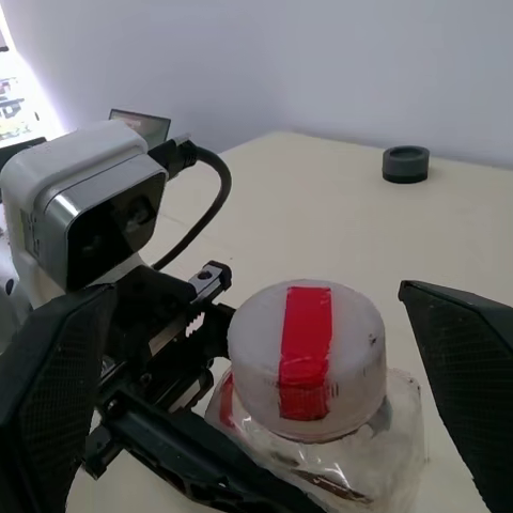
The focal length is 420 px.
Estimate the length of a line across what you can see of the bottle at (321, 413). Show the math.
True size ≈ 4.9 cm
Edges: (301, 488), (355, 291)
Size in pixels = √((355 − 301)² + (488 − 291)²) = 204 px
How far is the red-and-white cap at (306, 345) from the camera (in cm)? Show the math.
True size ≈ 3.7 cm
Edges: (303, 280), (312, 441)
Size in pixels = √((312 − 303)² + (441 − 280)²) = 161 px
Distance from the camera = focal length × true size ÷ size in pixels = 420 × 3.7 ÷ 161 = 9.7 cm
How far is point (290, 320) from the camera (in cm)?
9.5
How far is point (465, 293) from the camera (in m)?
0.087
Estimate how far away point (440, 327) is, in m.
0.086
